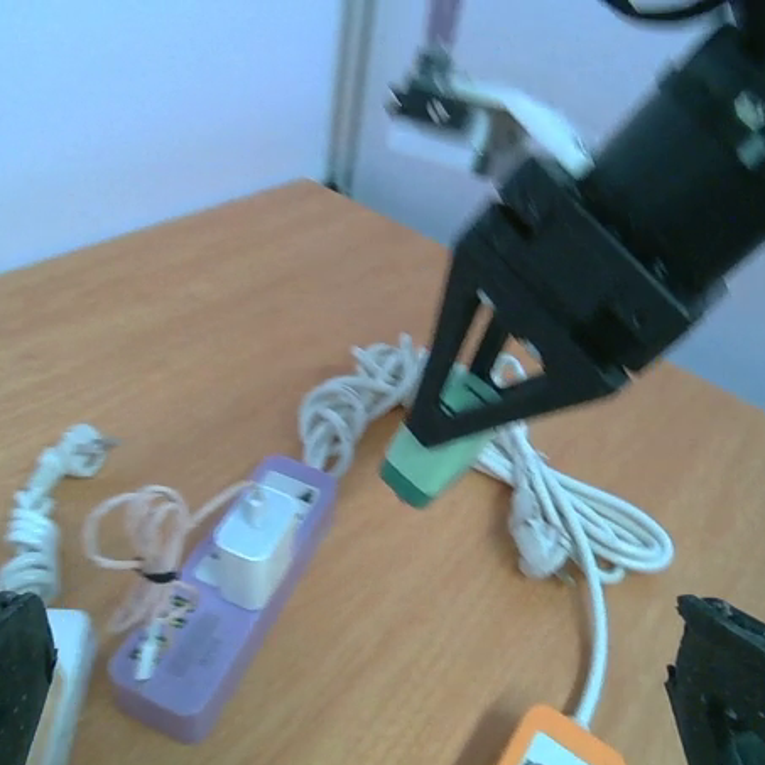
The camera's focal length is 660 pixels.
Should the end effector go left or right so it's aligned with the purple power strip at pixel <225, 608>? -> I'm going with left.
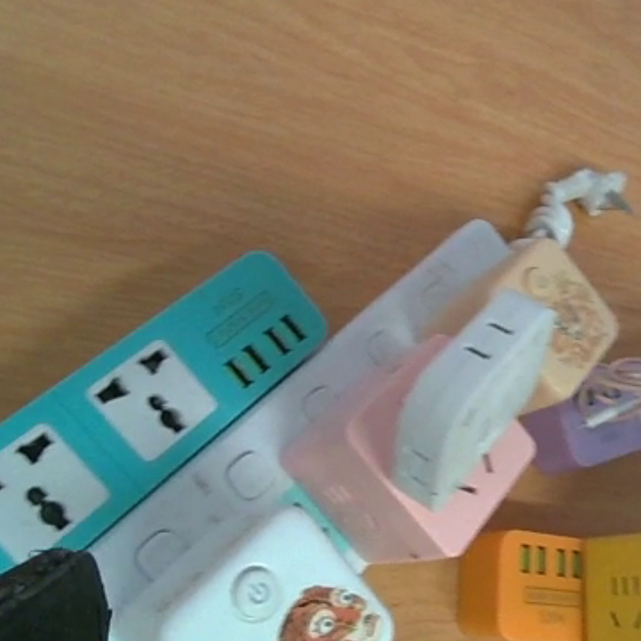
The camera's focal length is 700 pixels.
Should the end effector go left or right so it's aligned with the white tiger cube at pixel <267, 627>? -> I'm going with left.
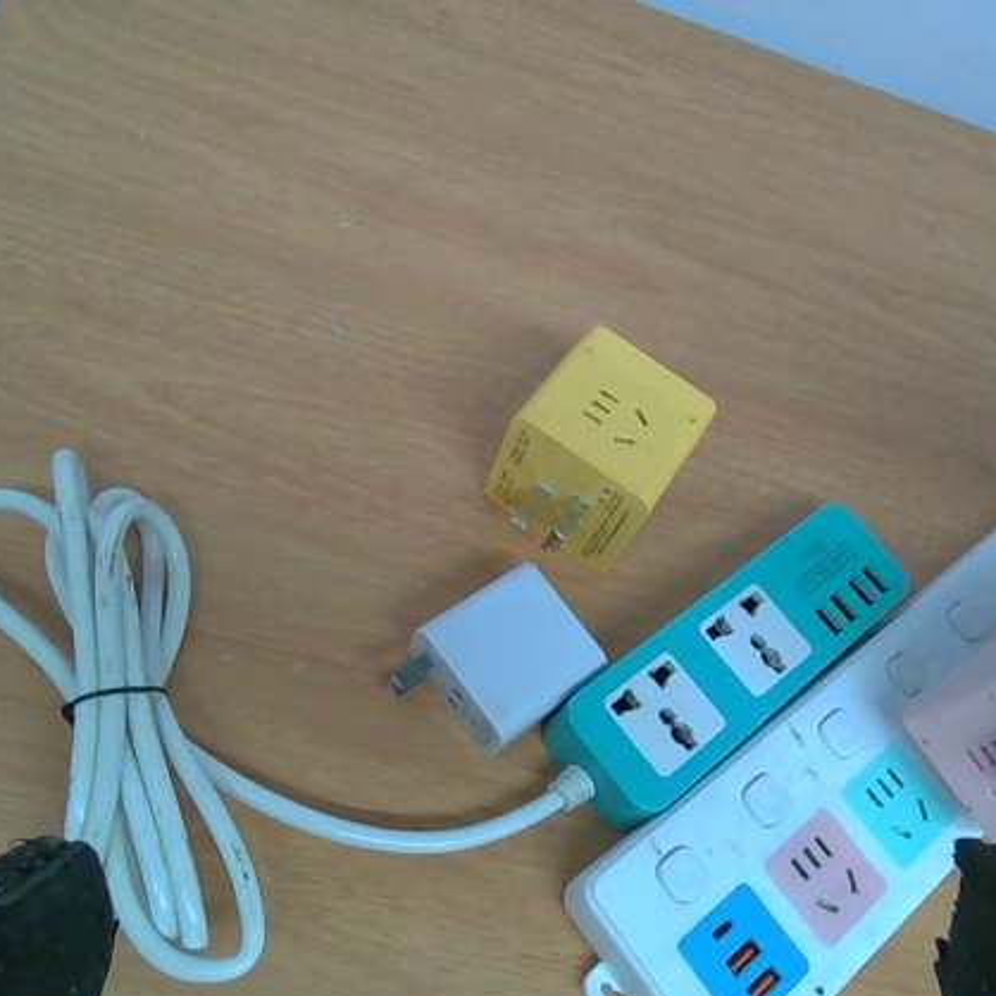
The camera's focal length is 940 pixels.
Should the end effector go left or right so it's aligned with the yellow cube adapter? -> I'm going with right.
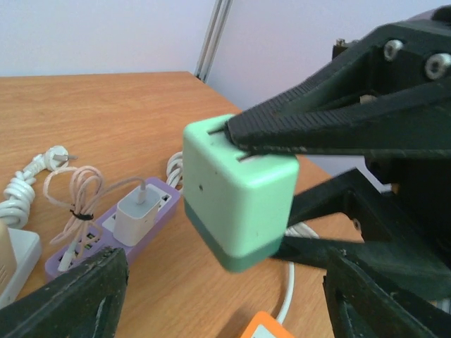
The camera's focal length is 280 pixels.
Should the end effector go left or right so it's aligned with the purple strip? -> I'm going with left.
